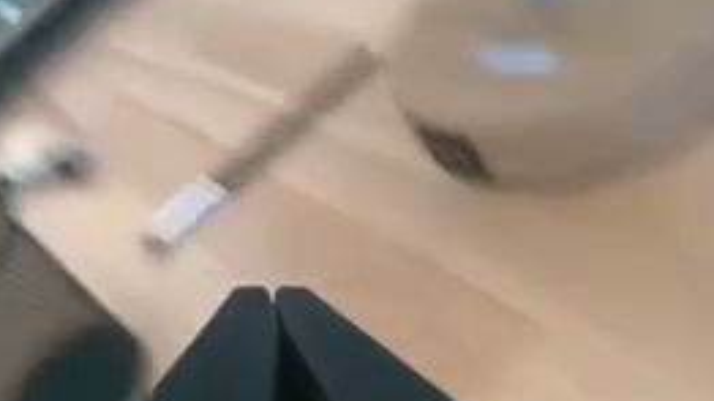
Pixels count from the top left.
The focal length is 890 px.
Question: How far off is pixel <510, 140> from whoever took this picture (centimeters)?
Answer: About 31.6 cm from the camera.

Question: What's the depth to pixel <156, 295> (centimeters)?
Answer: Roughly 35.6 cm.

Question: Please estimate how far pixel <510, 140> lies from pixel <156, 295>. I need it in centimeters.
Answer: roughly 15.1 cm

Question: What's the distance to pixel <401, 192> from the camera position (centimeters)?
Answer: Looks like 33.7 cm.

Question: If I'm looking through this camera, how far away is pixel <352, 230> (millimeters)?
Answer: 335 mm.

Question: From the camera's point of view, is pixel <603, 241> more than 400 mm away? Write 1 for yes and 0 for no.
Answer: 0

